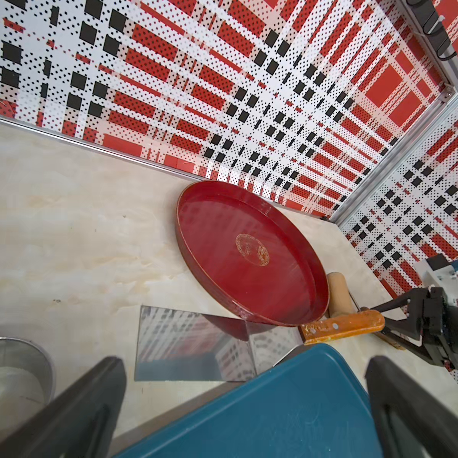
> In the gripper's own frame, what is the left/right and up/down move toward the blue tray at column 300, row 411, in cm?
To line the gripper up with the blue tray at column 300, row 411 in its own frame, it should move 6.6 centimeters right and 21.5 centimeters down.
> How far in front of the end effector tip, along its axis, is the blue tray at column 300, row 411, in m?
0.107 meters ahead.
